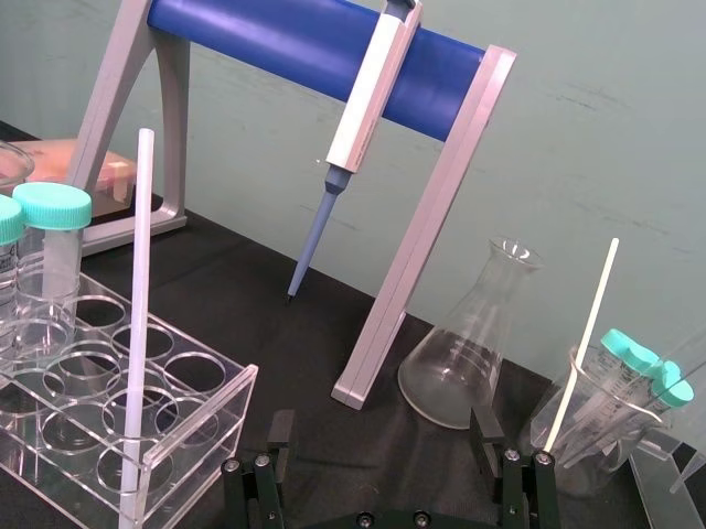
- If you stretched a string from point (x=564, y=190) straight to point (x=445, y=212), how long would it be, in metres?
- 0.423 metres.
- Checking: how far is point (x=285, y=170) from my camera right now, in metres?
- 0.779 metres.
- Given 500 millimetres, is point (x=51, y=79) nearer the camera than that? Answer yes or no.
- No.
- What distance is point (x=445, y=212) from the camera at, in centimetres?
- 30.5 centimetres.
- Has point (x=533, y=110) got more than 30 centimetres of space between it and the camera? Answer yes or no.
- Yes.
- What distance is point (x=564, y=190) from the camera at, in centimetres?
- 64.1 centimetres.
